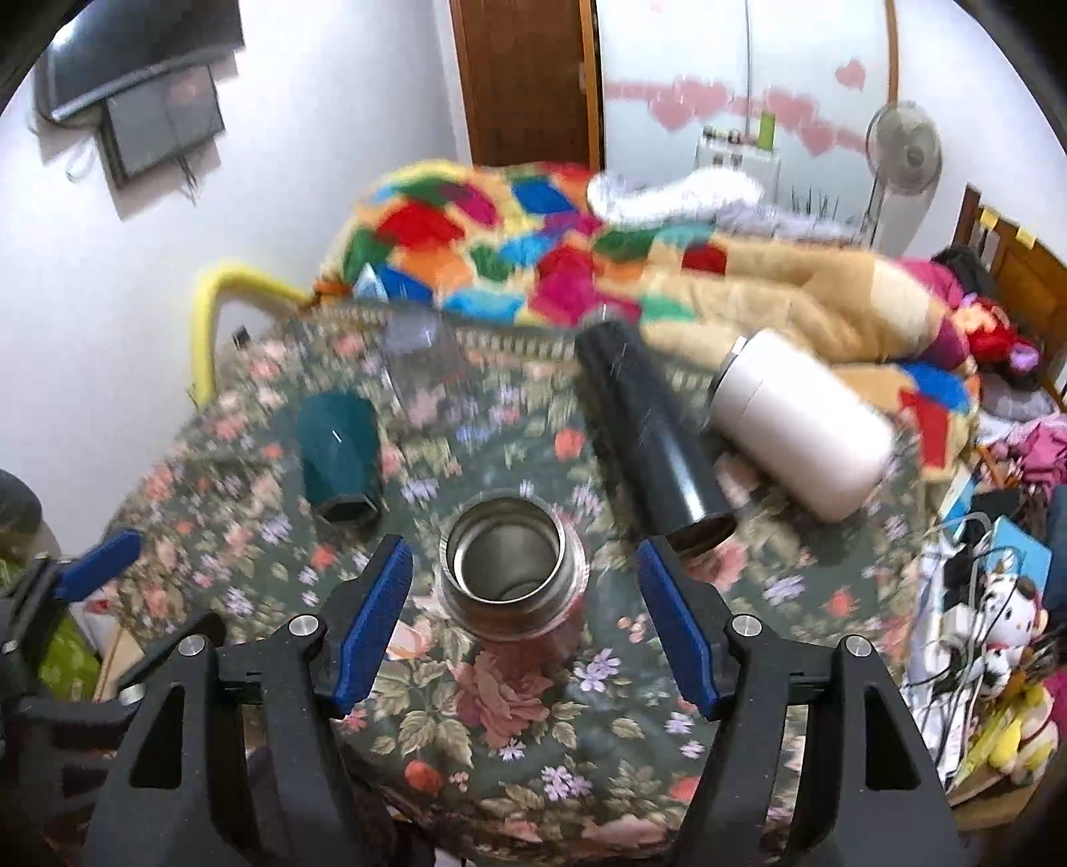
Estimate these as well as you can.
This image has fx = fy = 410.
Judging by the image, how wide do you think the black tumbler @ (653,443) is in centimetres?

5.9 cm

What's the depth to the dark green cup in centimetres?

27.9 cm

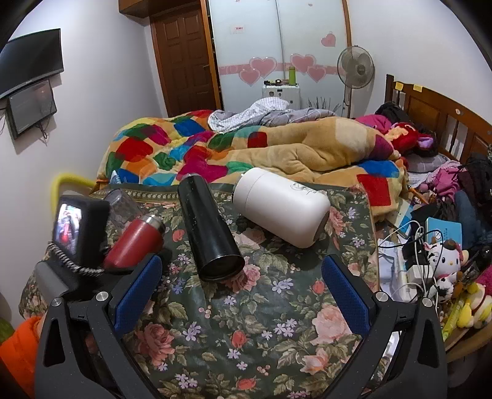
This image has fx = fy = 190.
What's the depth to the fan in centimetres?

105.2 cm

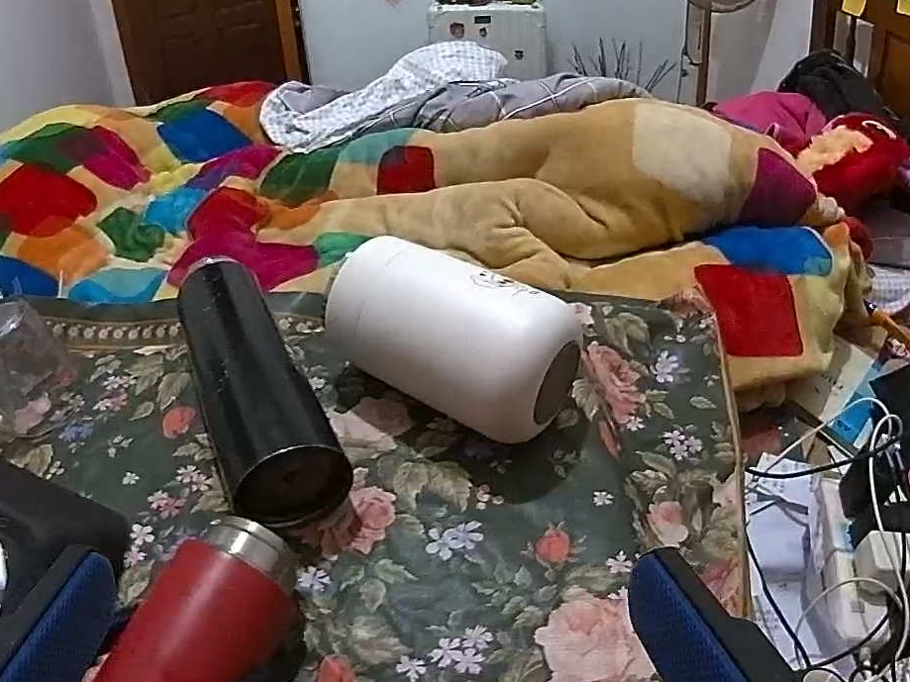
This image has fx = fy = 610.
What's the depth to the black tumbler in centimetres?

28.3 cm

